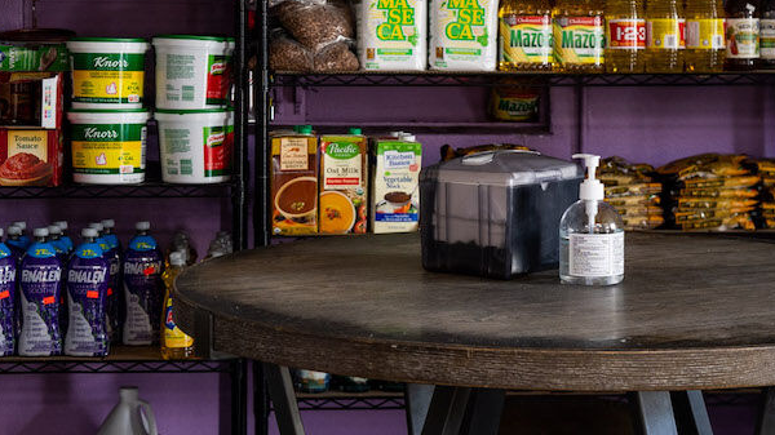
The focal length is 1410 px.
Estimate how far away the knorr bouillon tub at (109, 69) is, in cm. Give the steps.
Edges: (67, 48), (149, 48)
Real span ≈ 19.8 cm
Span in the image = 149 - 67 = 82 px
Depth = focal length × real span / span in the image = 1410 × 19.8 / 82 = 340.5 cm
